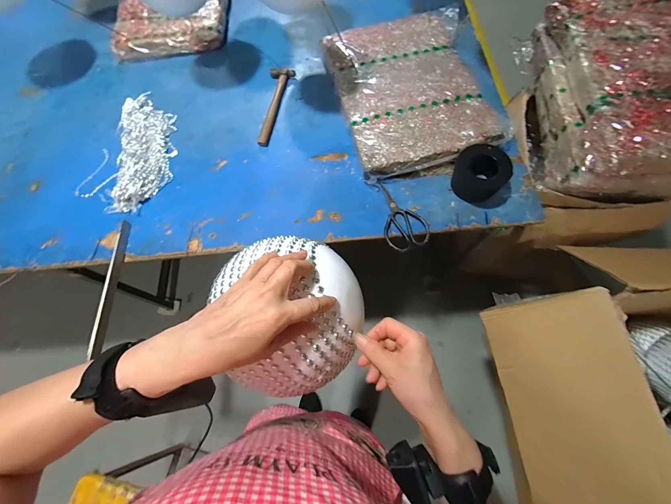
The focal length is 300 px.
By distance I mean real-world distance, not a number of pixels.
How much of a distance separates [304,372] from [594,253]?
0.88 metres

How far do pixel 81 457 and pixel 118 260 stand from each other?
2.617ft

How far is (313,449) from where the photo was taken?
1.046 feet

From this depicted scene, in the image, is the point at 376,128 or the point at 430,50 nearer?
the point at 376,128

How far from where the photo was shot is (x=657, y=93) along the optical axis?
65.0cm

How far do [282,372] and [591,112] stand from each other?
847 mm

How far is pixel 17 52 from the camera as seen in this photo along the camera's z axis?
1018mm

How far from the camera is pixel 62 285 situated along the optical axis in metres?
1.64

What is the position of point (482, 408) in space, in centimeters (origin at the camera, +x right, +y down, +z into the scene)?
(57.1, 60.7, 116.7)

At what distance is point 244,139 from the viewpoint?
82.3cm

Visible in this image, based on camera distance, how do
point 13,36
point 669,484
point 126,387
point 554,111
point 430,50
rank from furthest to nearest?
point 13,36 > point 430,50 > point 554,111 > point 669,484 > point 126,387

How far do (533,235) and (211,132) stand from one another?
0.96m

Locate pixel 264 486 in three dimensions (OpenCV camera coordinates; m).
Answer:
(-0.057, 0.190, 0.244)

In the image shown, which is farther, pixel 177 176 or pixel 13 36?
pixel 13 36

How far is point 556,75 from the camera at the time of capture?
0.78 m

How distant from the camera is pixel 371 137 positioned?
739mm

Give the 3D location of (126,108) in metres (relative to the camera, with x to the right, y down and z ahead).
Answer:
(-0.616, -0.425, 0.886)

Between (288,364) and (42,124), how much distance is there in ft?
3.75

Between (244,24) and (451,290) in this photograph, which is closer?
(244,24)

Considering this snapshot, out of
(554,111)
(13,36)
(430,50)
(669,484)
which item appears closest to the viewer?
(669,484)

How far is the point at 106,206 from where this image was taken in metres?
0.76

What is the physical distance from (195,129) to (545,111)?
3.197 ft

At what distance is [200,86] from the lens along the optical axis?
929mm
